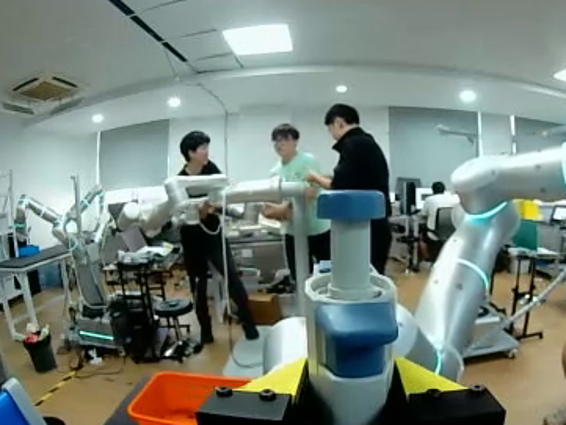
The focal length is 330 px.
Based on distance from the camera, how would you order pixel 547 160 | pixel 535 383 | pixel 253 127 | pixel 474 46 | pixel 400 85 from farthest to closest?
pixel 253 127
pixel 400 85
pixel 474 46
pixel 535 383
pixel 547 160

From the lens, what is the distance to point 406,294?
334.7 cm

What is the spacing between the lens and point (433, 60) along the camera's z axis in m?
3.227

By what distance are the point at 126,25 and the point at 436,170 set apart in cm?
495.4

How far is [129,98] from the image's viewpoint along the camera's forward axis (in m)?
3.997

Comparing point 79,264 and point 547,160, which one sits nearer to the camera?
point 547,160

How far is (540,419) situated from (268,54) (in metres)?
3.845

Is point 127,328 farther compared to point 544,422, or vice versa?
point 127,328

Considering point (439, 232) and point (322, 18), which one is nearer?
point (322, 18)

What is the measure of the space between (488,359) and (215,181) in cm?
213.2

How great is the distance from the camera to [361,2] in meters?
2.178

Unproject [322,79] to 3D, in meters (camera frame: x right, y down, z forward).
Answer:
(0.430, -1.654, 3.878)

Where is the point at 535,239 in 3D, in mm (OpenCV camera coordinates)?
(1798, 169, 1891)

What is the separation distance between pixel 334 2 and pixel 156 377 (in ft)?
8.597

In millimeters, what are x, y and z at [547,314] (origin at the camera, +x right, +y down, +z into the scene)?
(2449, 947, 2287)

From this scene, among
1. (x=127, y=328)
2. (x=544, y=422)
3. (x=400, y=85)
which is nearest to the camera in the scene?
(x=544, y=422)

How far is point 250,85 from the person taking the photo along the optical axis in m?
4.034

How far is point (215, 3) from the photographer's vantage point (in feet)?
7.125

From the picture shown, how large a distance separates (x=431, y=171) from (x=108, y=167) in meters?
5.895

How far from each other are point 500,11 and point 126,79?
3.947m

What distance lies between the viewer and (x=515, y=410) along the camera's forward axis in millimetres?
1239

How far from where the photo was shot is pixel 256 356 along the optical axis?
2113 millimetres

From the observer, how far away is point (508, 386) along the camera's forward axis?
4.776ft
